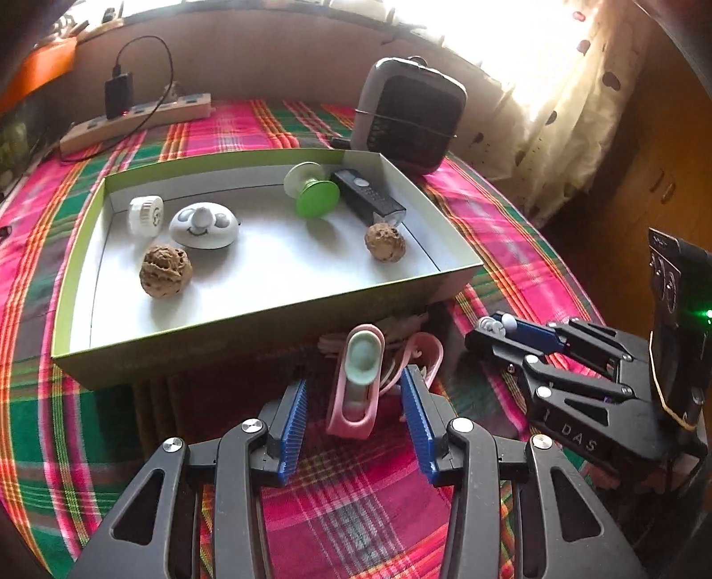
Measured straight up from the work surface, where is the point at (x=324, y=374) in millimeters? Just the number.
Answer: 0
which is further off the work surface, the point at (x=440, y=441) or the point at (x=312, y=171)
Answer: point at (x=440, y=441)
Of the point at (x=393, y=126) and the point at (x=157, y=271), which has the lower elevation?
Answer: point at (x=157, y=271)
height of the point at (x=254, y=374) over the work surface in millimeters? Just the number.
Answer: 0
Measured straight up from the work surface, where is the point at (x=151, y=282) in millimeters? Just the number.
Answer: 21
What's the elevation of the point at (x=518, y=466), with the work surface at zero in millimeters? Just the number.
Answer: 63
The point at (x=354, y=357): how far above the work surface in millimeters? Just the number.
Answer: 26
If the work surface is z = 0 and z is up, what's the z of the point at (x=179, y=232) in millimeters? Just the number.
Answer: 20
